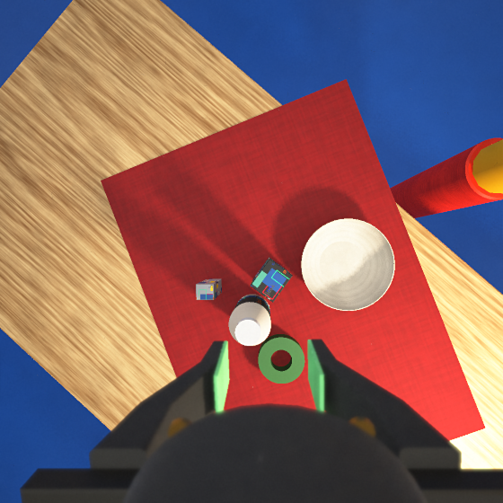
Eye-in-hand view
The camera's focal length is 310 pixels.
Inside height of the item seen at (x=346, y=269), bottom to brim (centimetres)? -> 3.2 centimetres
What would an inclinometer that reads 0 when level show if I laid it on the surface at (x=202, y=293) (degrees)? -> 0 degrees
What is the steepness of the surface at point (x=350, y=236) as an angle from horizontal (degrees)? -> 27 degrees
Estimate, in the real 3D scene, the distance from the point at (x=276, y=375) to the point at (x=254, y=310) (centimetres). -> 13.9 centimetres
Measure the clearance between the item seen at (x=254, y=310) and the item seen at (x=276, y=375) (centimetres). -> 2.0 centimetres
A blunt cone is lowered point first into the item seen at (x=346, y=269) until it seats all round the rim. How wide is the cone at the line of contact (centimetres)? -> 12.9 centimetres
